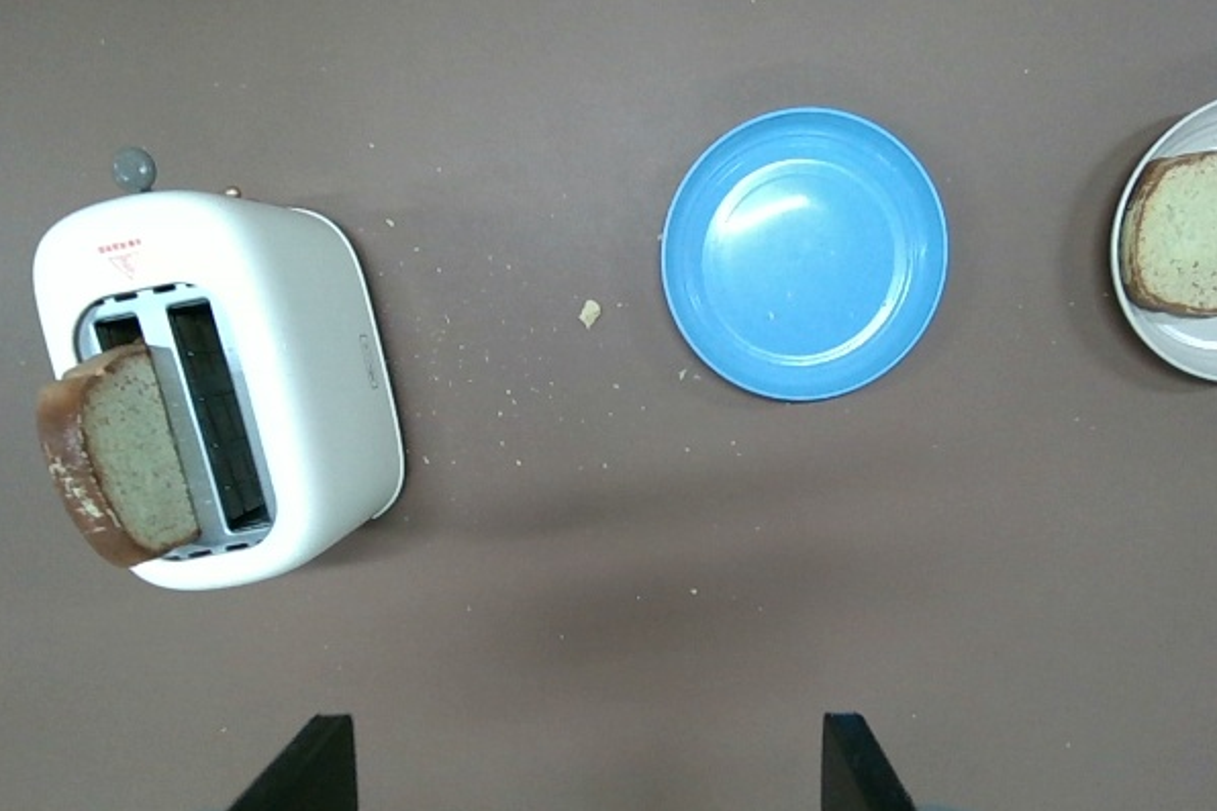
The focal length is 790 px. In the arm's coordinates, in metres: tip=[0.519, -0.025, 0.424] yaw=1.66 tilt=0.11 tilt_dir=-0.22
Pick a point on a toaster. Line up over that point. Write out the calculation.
Toaster: pixel (241, 291)
Going straight down, the gripper lands at: (647, 403)
Offset right in the image ~ -0.212 m
Offset up in the image ~ 0.090 m
Image right, in the arm's axes = (cos(yaw), sin(yaw)) = (cos(1.66), sin(1.66)) = (-0.089, 0.996)
Image up, in the arm's axes = (-sin(yaw), cos(yaw)) = (-0.996, -0.089)
Move = offset right * image right + offset up * image up = -0.212 * (-0.089, 0.996) + 0.090 * (-0.996, -0.089) = (-0.071, -0.219) m
Goal = tip + move = (0.519, -0.025) + (-0.071, -0.219) = (0.448, -0.244) m
Distance to move = sqrt((-0.071)**2 + (-0.219)**2) = 0.230 m
Already lined up (within 0.02 m)? 0.230 >= 0.02, so no
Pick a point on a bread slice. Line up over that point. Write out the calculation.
Bread slice: pixel (101, 417)
Going straight down, the gripper lands at: (647, 403)
Offset right in the image ~ -0.259 m
Offset up in the image ~ 0.032 m
Image right, in the arm's axes = (cos(yaw), sin(yaw)) = (cos(1.66), sin(1.66)) = (-0.089, 0.996)
Image up, in the arm's axes = (-sin(yaw), cos(yaw)) = (-0.996, -0.089)
Move = offset right * image right + offset up * image up = -0.259 * (-0.089, 0.996) + 0.032 * (-0.996, -0.089) = (-0.009, -0.261) m
Goal = tip + move = (0.519, -0.025) + (-0.009, -0.261) = (0.510, -0.286) m
Distance to move = sqrt((-0.009)**2 + (-0.261)**2) = 0.261 m
Already lined up (within 0.02 m)? 0.261 >= 0.02, so no
